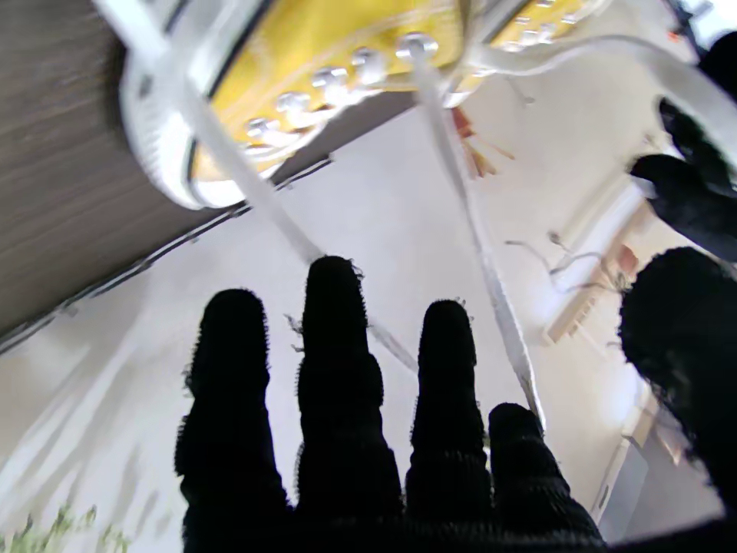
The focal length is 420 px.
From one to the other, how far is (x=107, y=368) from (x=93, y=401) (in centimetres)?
2.9

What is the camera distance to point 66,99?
16.3cm

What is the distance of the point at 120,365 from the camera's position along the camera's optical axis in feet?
1.281

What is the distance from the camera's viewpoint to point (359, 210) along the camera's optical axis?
1.851ft

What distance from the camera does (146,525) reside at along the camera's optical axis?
347mm

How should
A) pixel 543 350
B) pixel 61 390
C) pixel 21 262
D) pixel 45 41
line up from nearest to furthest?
pixel 45 41
pixel 21 262
pixel 61 390
pixel 543 350

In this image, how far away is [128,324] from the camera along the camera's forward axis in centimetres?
40.7

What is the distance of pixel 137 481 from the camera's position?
357 millimetres

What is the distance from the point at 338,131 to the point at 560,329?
424 mm

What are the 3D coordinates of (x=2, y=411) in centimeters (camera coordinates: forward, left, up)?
(34.7, 28.7, -10.6)

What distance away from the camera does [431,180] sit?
63.4cm

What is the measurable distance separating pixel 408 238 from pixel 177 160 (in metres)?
0.416

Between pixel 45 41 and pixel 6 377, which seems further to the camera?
pixel 6 377

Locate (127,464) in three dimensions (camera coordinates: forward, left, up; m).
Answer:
(0.360, 0.199, -0.156)

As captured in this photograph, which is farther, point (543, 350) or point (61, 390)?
point (543, 350)

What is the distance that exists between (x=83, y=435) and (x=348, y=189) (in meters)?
0.386

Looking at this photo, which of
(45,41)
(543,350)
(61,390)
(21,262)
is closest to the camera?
(45,41)

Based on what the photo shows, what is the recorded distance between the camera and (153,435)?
37.6cm

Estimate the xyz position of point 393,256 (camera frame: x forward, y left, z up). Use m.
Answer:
(0.561, -0.035, 0.026)

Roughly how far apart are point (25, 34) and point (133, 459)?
0.338m

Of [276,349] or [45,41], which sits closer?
[45,41]

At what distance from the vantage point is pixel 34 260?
27.3 cm

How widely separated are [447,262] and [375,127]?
219 millimetres
